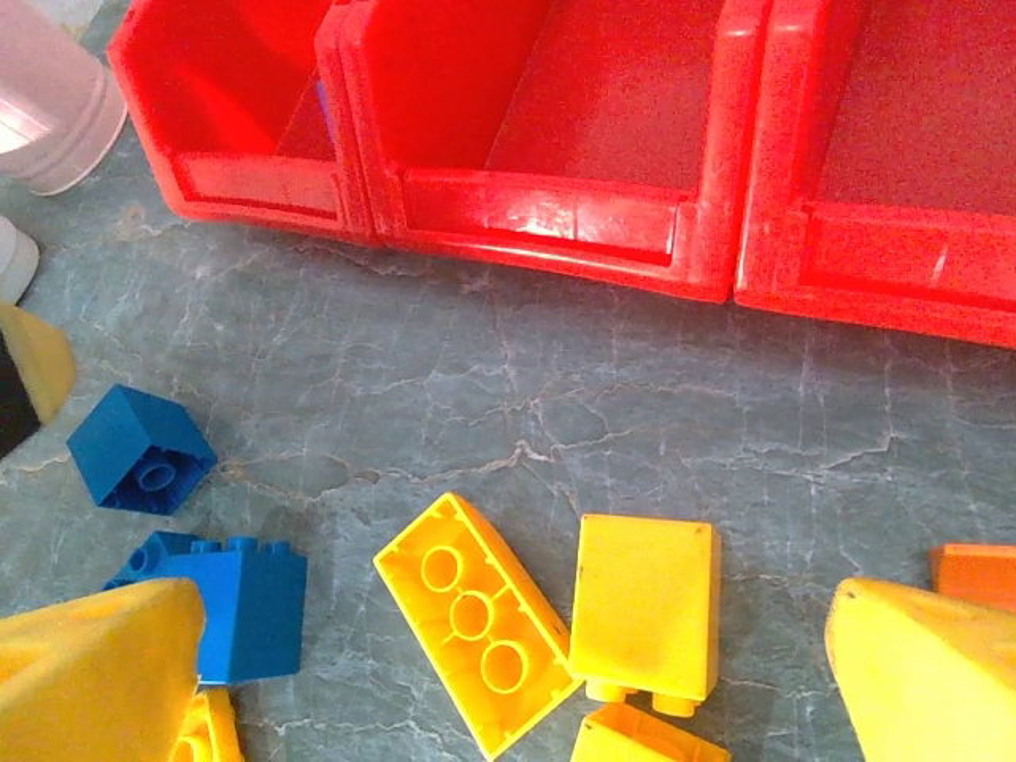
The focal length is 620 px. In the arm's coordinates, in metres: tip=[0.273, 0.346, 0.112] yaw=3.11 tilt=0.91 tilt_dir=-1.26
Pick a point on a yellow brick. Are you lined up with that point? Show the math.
Yellow brick: pixel (646, 583)
Spot straight below the gripper: (620, 614)
Offset right in the image ≈ 0.007 m
Offset up in the image ≈ 0.007 m
Image right, in the arm's axes = (cos(yaw), sin(yaw)) = (cos(3.11), sin(3.11)) = (-1.000, 0.032)
Image up, in the arm's axes = (-sin(yaw), cos(yaw)) = (-0.032, -1.000)
Move = offset right * image right + offset up * image up = 0.007 * (-1.000, 0.032) + 0.007 * (-0.032, -1.000) = (-0.007, -0.007) m
Goal = tip + move = (0.273, 0.346) + (-0.007, -0.007) = (0.266, 0.339) m
Length of the move = sqrt((-0.007)^2 + (-0.007)^2) = 0.010 m
Lined up (within 0.02 m)? 0.010 < 0.02, so yes
